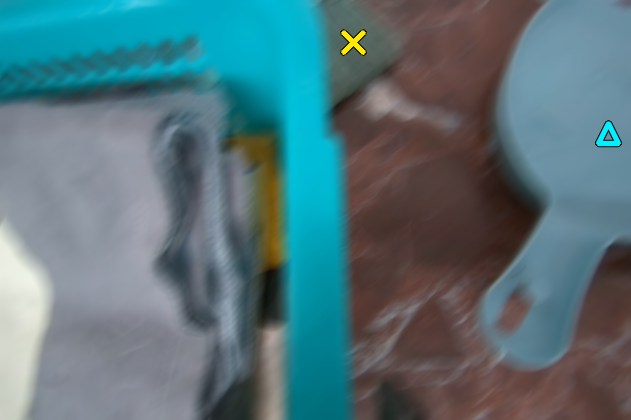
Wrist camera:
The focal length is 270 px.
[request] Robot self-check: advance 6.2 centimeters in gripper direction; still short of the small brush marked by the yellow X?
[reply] Yes.
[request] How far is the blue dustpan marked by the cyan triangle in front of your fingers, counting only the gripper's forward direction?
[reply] Approx. 10.3 centimeters.
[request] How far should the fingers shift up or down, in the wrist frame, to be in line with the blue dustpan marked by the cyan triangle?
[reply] Up 6.5 centimeters.
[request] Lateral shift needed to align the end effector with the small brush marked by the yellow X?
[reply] Right 2.4 centimeters.
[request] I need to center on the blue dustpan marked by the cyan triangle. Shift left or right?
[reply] Right.
